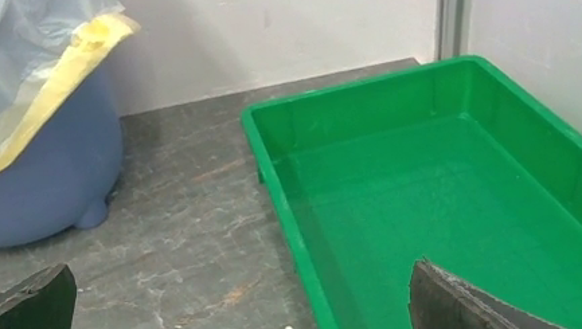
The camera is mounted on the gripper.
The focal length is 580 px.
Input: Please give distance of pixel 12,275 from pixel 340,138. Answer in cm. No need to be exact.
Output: Approx. 34 centimetres
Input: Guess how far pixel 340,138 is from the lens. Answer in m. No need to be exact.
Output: Approx. 0.60 metres
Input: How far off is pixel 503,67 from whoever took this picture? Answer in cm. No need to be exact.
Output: Approx. 64 centimetres
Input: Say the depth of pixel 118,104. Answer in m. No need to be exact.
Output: Approx. 0.70 metres
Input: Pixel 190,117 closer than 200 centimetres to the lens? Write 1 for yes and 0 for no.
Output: 1
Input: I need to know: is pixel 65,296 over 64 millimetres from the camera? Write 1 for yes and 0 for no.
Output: 1
